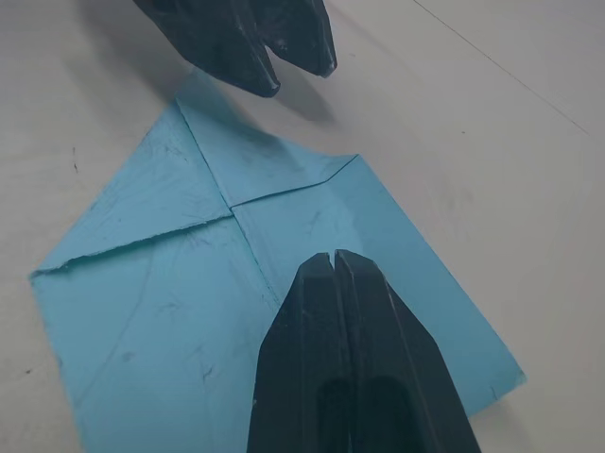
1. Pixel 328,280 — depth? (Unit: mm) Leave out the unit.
75
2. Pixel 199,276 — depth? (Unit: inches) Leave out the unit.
3.9
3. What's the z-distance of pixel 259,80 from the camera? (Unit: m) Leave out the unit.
0.121
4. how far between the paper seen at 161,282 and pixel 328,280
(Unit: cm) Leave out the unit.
4.4
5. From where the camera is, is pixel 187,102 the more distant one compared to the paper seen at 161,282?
yes
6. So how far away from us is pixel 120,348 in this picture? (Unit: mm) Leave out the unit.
83
